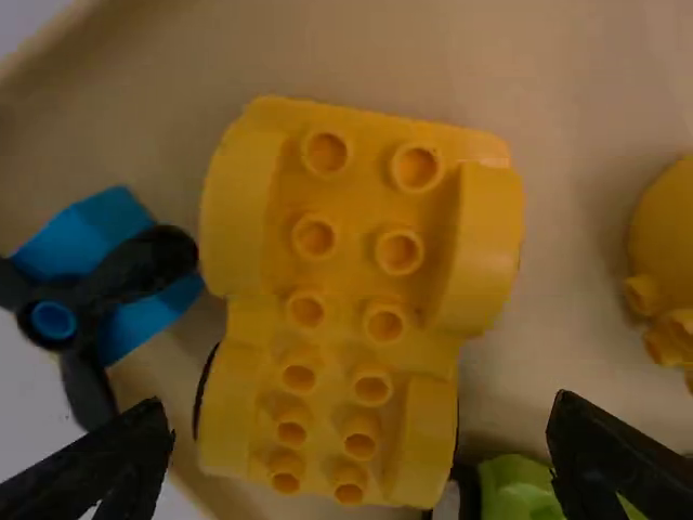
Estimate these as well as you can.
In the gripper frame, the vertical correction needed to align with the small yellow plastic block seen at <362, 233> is four centimetres up.
